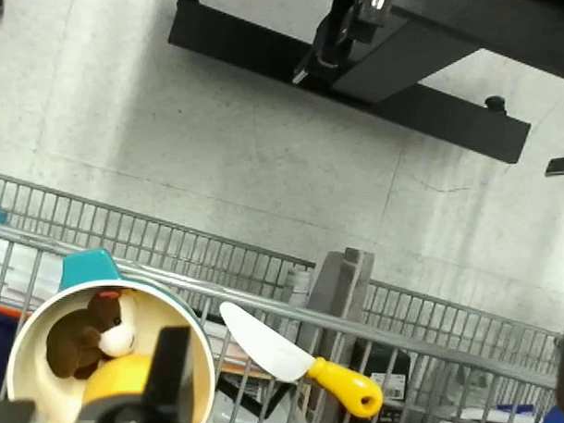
> Tell me: right or left, which way does the plush toy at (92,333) have to move to be centred across the width of the photo?
right
> Please say whether the plush toy is too wide for gripper fingers that open to 20 mm.
yes
